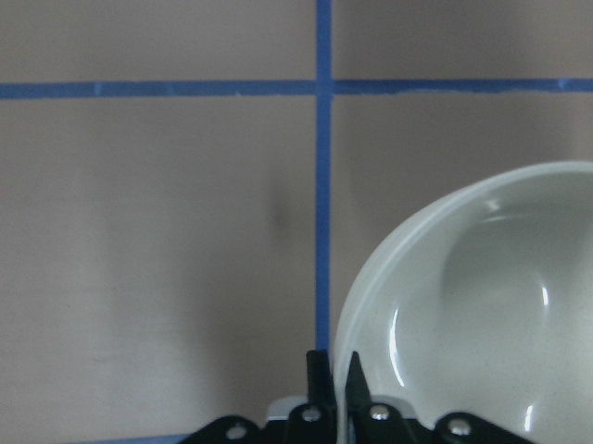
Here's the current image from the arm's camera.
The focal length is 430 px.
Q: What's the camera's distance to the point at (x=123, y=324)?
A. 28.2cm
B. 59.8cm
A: A
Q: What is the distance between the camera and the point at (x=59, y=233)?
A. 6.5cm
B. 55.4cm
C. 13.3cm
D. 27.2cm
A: D
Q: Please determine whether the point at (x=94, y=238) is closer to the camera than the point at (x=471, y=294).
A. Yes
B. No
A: B
